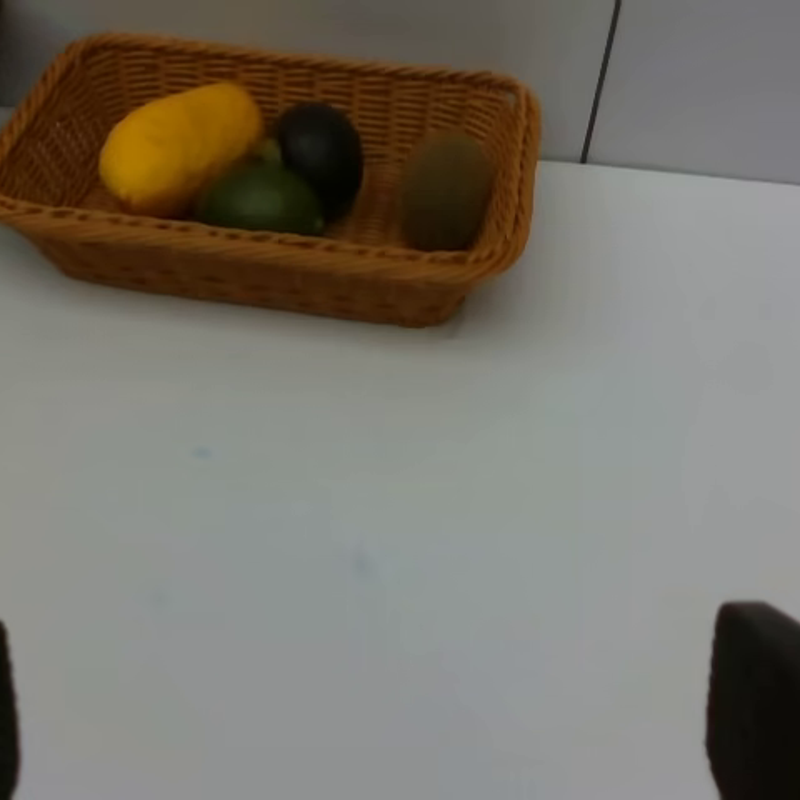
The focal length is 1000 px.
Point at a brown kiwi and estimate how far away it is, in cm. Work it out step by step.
Position in the image: (449, 179)
Endpoints: (402, 191), (490, 191)
Span in the image = 490 − 402 = 88 px
Actual span ≈ 5.0 cm
Distance from the camera = focal length × actual span / span in the image = 1000 × 5.0 / 88 = 56.8 cm
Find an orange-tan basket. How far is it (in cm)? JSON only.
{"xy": [34, 182], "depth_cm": 57.9}
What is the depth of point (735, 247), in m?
0.605
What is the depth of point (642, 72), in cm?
62.8
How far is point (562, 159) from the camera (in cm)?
68.0
